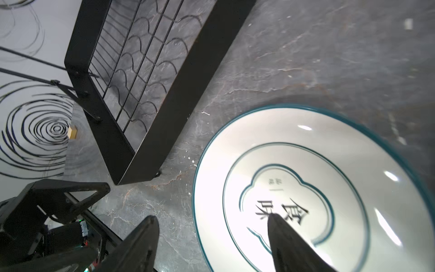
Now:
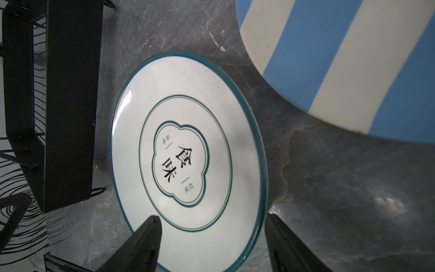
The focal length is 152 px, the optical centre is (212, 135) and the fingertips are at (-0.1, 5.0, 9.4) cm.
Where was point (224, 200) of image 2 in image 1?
out of view
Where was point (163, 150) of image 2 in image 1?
[266, 189]
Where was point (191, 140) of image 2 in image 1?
[312, 204]
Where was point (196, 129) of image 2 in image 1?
[325, 197]
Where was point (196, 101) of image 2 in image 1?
[340, 172]
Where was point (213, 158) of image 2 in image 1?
[338, 237]
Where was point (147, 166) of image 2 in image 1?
[234, 190]
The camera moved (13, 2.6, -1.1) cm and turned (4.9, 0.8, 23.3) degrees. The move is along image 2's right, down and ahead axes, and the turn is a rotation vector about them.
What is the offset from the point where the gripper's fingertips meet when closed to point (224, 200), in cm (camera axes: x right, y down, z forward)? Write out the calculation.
In image 1: out of view, so can't triangulate
Estimated depth: about 13.0 cm
Right of the camera: about 1.0 cm
Down from the camera: about 5.2 cm
Offset = (right, down, depth) - fingertips = (1.0, 5.2, 13.0) - (-0.1, 5.0, 9.4) = (1.1, 0.2, 3.6) cm
Between the fingers? no
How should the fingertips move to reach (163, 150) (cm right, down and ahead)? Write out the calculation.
In image 1: (266, 189)
Lens distortion: small
With the camera's turn undone = (266, 189) rotated by (-4.9, -0.8, -23.3) degrees = (285, 177)
Disparity in x = 285 - 163 = 122 px
Pixels from centre = 285 - 212 = 73 px
Depth = (focal length * move right - pixels from centre * move ahead) / disparity = (152 * 13 - 73 * (-1.1)) / 122 = (1976 - (-80.3)) / 122 = 2056.3 / 122 = 16.9 cm
Right of the camera: about -5.4 cm
Down from the camera: about 1.5 cm
Offset = (right, down, depth) - fingertips = (-5.4, 1.5, 16.9) - (-0.1, 5.0, 9.4) = (-5.3, -3.5, 7.5) cm
Between the fingers? no
